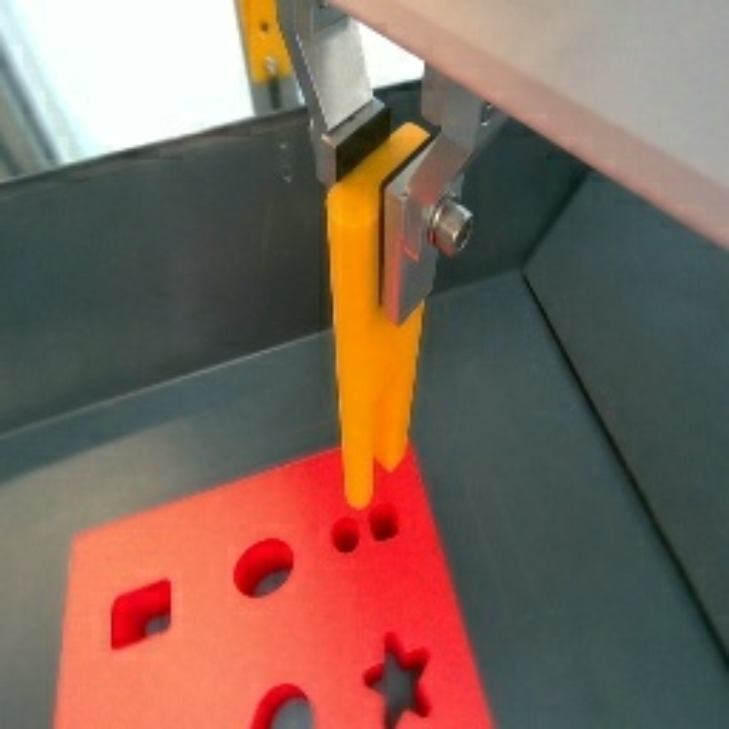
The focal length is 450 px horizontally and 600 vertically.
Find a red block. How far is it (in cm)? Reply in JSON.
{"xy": [197, 642], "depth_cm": 25.6}
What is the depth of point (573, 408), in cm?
37.5
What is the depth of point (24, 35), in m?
0.334
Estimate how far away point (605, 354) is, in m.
0.366
